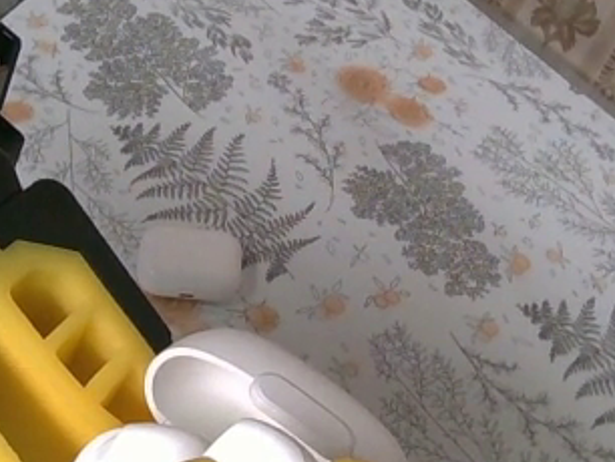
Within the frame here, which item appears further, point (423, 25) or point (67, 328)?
point (423, 25)

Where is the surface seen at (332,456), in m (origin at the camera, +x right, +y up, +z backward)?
(0.003, -0.031, -0.109)

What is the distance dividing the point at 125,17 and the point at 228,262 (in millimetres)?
249

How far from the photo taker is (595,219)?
0.553m

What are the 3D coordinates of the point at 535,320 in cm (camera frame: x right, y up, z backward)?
(13.9, -5.5, -49.2)

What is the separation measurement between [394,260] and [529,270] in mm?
90

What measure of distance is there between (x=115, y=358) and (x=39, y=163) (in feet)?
1.289

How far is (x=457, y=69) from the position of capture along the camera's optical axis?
0.626 meters

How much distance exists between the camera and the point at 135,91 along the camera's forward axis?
54.8 centimetres

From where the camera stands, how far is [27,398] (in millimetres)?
124

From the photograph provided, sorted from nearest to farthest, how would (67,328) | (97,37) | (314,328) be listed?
(67,328) → (314,328) → (97,37)

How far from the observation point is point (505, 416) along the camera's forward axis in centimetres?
44.8

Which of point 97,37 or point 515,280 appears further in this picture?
point 97,37

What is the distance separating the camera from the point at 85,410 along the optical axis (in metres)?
0.124

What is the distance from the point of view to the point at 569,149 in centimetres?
59.2

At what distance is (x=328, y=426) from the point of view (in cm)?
11.1

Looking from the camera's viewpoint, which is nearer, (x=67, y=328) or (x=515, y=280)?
(x=67, y=328)

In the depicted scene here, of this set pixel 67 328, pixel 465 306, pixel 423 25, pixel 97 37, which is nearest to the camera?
pixel 67 328

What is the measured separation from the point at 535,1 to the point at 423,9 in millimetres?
103

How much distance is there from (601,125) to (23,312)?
1.863ft

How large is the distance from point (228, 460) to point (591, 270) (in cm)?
47.9

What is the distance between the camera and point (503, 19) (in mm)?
691

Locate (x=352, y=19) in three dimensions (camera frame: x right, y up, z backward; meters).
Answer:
(0.036, 0.174, -0.641)
